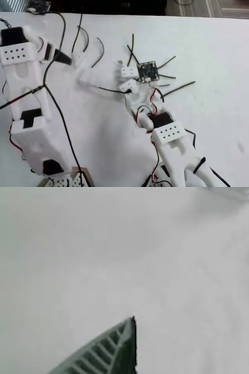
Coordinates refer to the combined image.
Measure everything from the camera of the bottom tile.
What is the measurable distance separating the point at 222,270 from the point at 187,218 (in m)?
0.044

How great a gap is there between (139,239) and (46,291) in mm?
81

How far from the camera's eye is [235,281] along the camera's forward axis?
0.242 metres

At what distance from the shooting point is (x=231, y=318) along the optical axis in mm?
246

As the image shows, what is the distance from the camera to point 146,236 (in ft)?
0.828

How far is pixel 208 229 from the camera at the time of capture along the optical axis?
0.795 ft

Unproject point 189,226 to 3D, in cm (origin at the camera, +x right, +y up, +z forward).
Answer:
(4.5, 3.8, 24.5)

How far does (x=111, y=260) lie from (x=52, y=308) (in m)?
0.059

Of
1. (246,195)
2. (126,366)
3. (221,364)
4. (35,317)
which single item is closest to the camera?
(126,366)

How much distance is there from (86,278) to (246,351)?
0.418 feet

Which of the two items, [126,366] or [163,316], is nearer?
[126,366]

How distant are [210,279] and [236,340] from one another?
47 mm

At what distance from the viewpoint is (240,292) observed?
24.3 centimetres

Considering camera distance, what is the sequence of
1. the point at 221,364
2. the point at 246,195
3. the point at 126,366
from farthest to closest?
the point at 221,364, the point at 246,195, the point at 126,366

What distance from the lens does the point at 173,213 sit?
0.807ft

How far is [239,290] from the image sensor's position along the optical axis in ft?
0.796

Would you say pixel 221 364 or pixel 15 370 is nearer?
pixel 221 364

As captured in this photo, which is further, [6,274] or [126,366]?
[6,274]

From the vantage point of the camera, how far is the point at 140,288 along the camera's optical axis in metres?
0.258

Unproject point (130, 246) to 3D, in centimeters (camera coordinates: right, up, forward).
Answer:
(0.4, 2.4, 25.6)

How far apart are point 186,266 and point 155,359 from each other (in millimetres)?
72

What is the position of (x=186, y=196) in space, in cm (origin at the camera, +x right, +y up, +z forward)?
(4.3, 5.9, 24.3)

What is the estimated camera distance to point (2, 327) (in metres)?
0.285
